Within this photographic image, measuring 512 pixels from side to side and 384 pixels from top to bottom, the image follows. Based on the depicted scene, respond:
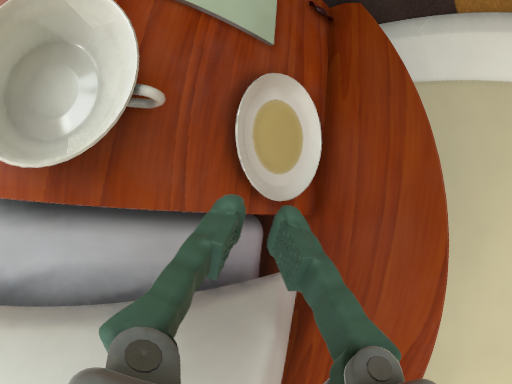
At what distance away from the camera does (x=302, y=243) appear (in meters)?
0.107

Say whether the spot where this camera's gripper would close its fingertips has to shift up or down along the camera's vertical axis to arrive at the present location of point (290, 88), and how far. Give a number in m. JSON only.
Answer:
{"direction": "up", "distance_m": 0.148}

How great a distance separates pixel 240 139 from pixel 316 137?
0.138 metres

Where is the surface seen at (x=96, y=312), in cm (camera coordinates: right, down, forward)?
(-14.3, 10.8, 16.6)

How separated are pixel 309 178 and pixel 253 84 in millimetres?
148

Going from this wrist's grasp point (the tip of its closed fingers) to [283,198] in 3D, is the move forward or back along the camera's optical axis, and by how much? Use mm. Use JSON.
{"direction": "forward", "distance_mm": 153}

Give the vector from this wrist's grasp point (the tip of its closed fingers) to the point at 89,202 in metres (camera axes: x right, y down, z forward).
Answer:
(-0.130, -0.009, 0.024)

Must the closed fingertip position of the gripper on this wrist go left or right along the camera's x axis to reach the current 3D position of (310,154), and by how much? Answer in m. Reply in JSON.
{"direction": "right", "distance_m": 0.075}

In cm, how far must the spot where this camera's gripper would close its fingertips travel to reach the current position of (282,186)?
16.4

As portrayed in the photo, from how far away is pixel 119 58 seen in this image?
12.8 cm

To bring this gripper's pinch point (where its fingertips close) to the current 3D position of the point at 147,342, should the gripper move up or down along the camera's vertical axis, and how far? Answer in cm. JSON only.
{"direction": "down", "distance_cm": 1.9}

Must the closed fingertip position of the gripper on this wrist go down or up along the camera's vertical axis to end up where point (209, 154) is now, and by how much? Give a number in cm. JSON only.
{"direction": "up", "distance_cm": 5.4}

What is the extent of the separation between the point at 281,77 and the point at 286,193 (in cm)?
14.1

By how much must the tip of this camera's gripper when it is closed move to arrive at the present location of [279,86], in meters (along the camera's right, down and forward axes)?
(0.028, -0.144, 0.138)

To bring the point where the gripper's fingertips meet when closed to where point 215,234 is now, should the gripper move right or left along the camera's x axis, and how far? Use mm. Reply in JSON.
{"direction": "left", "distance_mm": 17}

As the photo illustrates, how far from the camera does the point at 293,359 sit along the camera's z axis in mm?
365

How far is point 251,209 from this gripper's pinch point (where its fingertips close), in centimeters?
14.3

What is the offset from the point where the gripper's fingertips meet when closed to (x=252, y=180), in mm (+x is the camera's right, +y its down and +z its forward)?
(-4, -29, 116)

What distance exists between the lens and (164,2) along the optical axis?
17.1 cm

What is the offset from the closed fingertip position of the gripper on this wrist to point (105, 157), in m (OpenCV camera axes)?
(-0.119, -0.045, 0.030)
